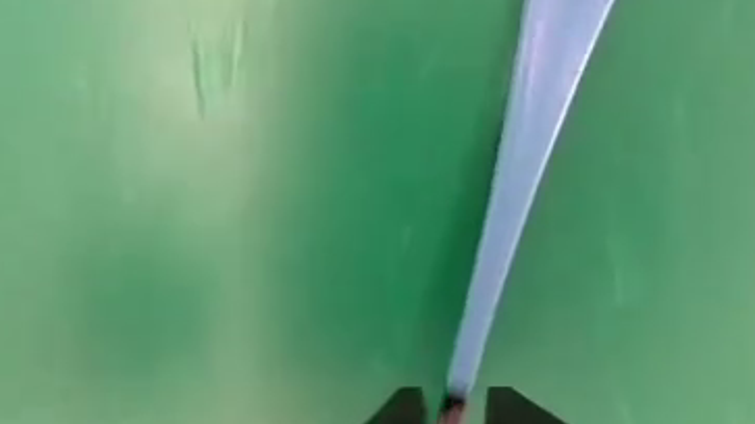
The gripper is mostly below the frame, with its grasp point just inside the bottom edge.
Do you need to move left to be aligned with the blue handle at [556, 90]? Nope
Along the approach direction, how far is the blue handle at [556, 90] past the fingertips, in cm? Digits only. 1.5
